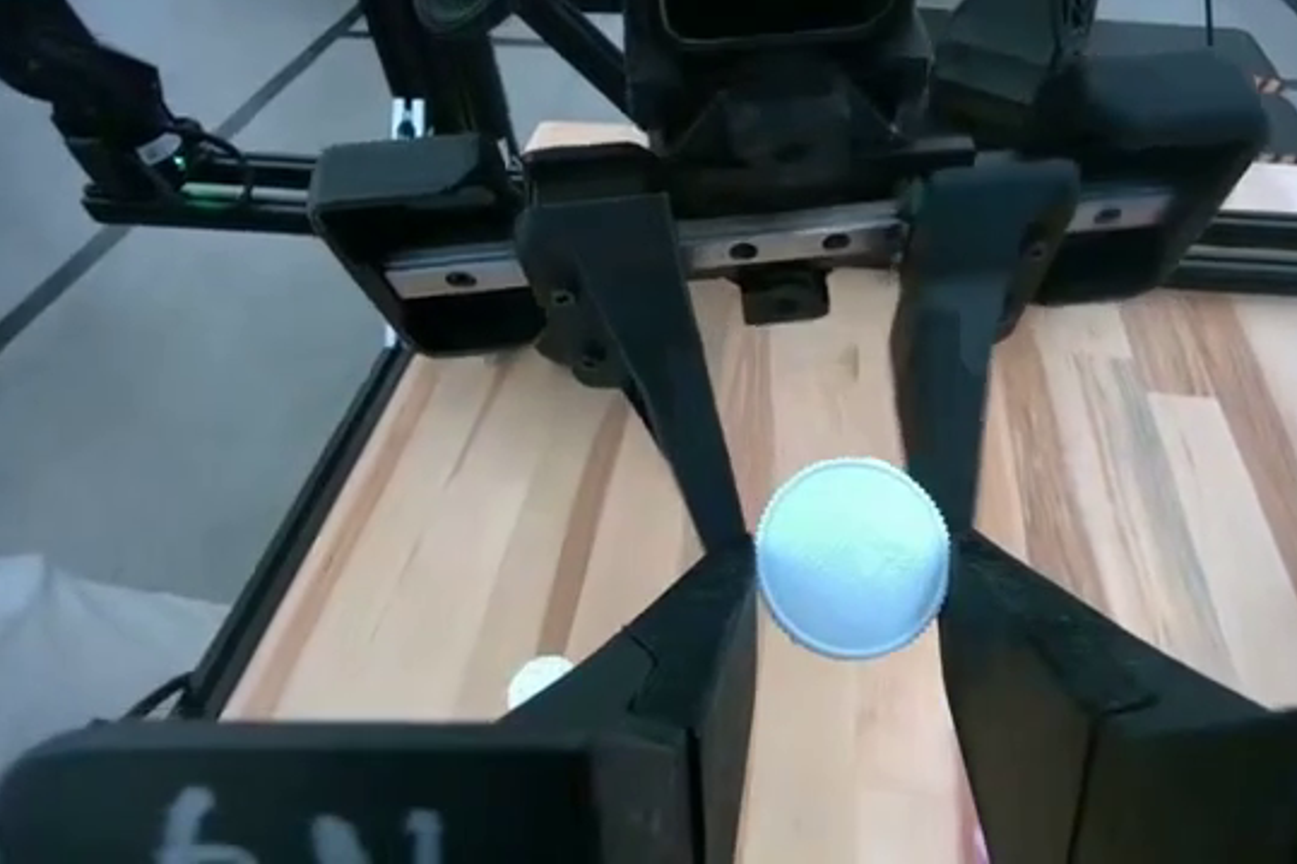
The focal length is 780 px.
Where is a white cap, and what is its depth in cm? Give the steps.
Pixel: (855, 530)
Endpoints: (853, 458), (853, 658)
Span in the image = 658 − 458 = 200 px
True span ≈ 2.5 cm
Distance from the camera = focal length × true span / span in the image = 780 × 2.5 / 200 = 9.8 cm
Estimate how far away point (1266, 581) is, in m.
0.389
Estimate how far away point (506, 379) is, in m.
0.474
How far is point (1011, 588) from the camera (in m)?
0.086
